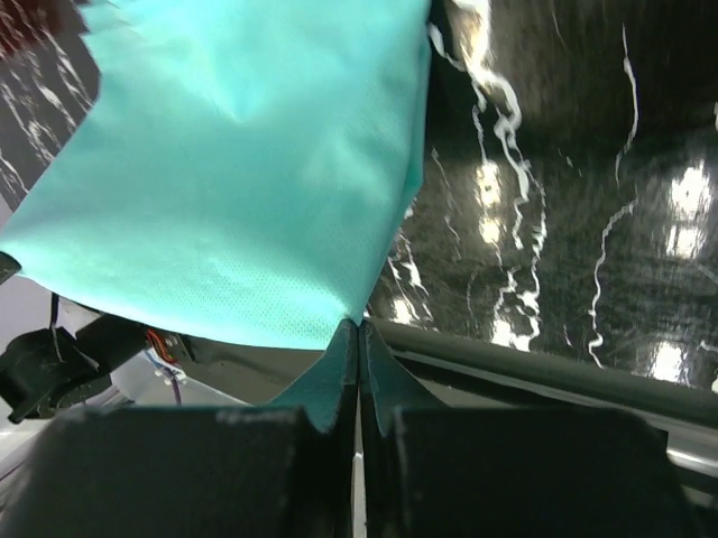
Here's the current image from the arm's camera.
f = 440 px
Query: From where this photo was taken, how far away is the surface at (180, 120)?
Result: roughly 10 in
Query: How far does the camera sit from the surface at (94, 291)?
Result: roughly 9 in
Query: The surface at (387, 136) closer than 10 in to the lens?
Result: yes
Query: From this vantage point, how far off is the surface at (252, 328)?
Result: roughly 7 in
